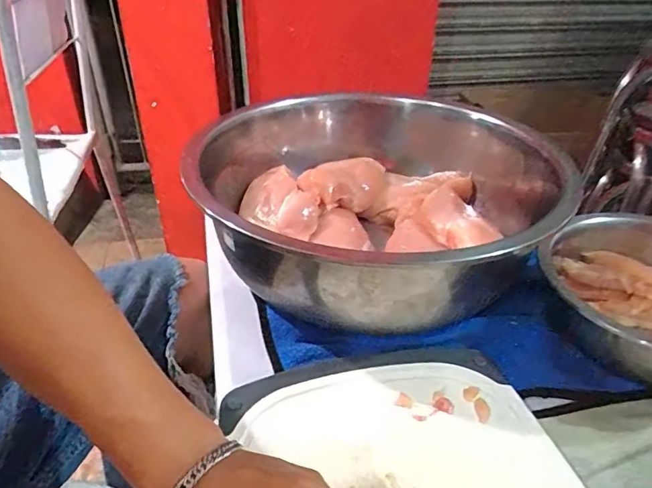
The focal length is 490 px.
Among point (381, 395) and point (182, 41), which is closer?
point (381, 395)

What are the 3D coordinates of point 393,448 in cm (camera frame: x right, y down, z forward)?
(4.7, 14.4, 34.3)

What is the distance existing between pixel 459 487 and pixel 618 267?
27.1 centimetres

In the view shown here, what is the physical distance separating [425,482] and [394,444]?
3.3cm

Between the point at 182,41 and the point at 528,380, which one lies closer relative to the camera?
the point at 528,380

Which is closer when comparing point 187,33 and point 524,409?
point 524,409

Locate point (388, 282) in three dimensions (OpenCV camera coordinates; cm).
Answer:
(4.6, 2.8, 35.5)

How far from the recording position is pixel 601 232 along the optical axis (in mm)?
499

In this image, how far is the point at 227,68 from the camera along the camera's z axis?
959 millimetres

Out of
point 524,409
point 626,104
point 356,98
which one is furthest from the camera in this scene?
point 626,104

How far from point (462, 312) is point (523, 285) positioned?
0.183ft

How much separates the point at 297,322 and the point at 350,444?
0.12 metres

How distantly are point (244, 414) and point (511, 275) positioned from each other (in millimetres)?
250

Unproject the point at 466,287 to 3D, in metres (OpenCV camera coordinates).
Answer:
(0.124, 0.038, 0.430)

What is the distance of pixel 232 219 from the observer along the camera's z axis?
1.166 feet

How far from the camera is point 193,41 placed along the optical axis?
809mm

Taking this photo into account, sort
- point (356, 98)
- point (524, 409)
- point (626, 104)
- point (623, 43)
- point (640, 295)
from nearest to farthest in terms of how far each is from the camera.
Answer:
point (623, 43)
point (524, 409)
point (640, 295)
point (356, 98)
point (626, 104)

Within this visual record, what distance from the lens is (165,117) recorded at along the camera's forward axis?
2.804 ft

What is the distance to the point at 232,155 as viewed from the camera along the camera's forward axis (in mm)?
587

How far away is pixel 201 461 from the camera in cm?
27.8

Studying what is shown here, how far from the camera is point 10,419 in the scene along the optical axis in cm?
35.8

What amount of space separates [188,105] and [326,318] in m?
0.55

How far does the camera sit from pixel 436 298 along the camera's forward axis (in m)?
0.37
